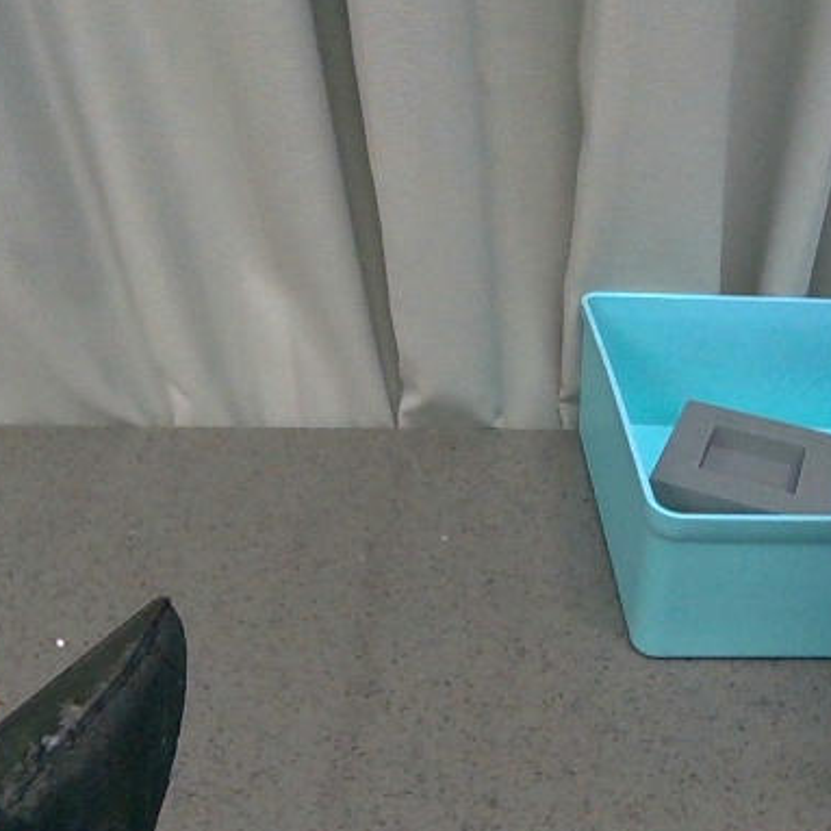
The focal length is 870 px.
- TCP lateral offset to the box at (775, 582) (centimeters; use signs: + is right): 14.2
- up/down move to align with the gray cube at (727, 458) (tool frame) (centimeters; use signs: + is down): 17.0
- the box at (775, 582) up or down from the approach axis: down
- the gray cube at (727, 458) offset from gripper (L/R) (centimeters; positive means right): 14.0
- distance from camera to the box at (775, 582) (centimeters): 40.9
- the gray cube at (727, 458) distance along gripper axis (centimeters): 33.2
